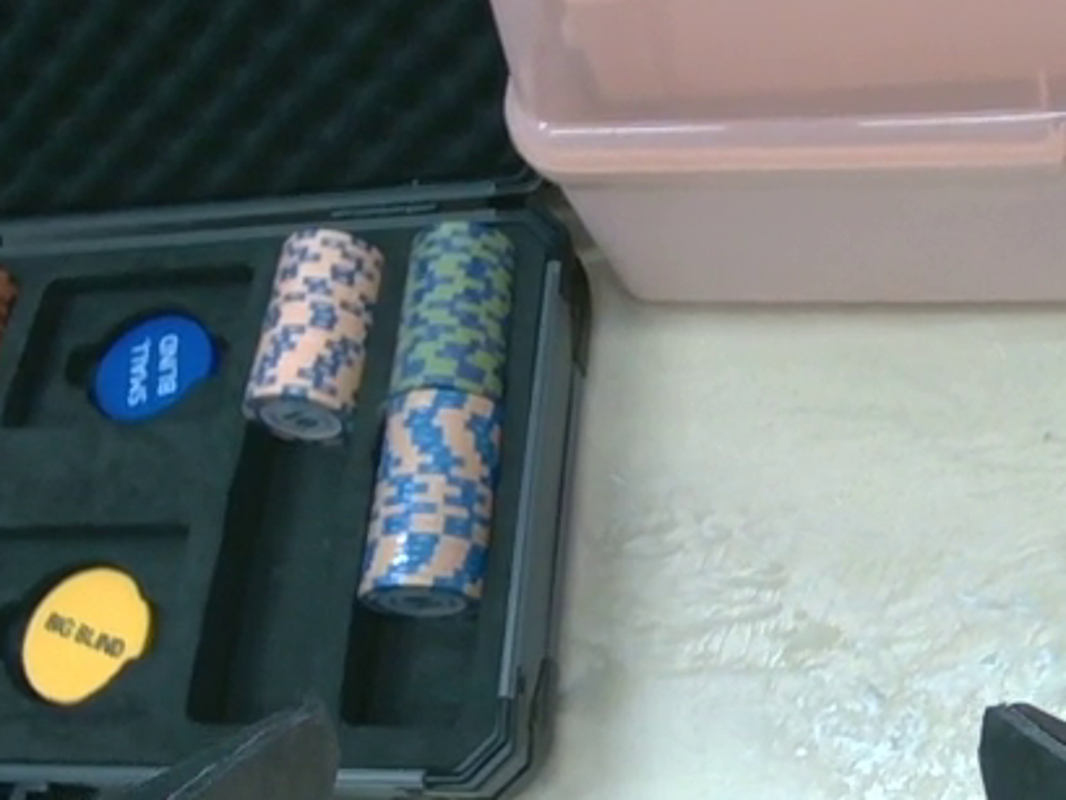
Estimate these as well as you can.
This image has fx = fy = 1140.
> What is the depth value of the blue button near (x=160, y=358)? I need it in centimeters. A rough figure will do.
approximately 44 cm
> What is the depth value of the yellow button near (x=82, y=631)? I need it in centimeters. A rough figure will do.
approximately 40 cm
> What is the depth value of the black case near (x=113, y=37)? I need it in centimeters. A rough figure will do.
approximately 44 cm
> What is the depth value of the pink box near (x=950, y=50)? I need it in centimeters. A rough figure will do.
approximately 31 cm
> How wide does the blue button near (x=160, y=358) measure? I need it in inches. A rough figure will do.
approximately 2 in
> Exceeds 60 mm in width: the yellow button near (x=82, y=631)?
no
